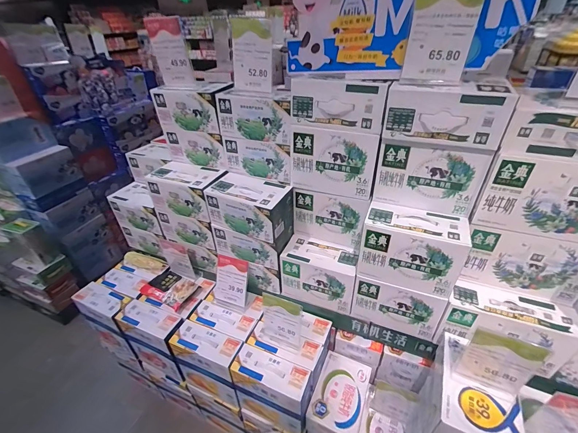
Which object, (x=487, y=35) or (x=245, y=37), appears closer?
(x=487, y=35)

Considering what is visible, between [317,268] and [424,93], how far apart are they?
66.2cm

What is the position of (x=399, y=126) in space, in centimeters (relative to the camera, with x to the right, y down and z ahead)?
(30.9, -25.1, 79.1)

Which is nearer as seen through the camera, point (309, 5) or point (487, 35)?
point (487, 35)

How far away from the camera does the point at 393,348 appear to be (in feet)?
3.79

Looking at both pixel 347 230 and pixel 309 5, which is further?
pixel 347 230

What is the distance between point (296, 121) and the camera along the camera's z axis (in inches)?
36.93

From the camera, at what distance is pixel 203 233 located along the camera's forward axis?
127.1 cm

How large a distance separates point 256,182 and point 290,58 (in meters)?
0.47

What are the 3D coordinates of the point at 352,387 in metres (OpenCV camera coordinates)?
(0.258, 0.697, 1.152)

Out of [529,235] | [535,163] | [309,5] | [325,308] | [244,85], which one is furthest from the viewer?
[325,308]

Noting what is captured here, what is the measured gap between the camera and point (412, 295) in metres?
0.95

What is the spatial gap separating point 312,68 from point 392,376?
4.174 feet

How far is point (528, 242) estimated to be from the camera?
0.82 meters

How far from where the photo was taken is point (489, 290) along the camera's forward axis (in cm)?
94.4

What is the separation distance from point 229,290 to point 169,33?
3.578ft

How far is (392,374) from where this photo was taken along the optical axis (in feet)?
3.98

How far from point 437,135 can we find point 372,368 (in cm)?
99.0

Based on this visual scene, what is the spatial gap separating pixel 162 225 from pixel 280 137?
793 millimetres

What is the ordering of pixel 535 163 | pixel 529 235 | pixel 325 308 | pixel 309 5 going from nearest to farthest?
pixel 535 163, pixel 529 235, pixel 309 5, pixel 325 308

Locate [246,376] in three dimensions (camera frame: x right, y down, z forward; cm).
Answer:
(-15.7, 58.7, 103.3)

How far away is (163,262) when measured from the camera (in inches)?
64.24

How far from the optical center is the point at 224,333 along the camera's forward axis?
1.20 m
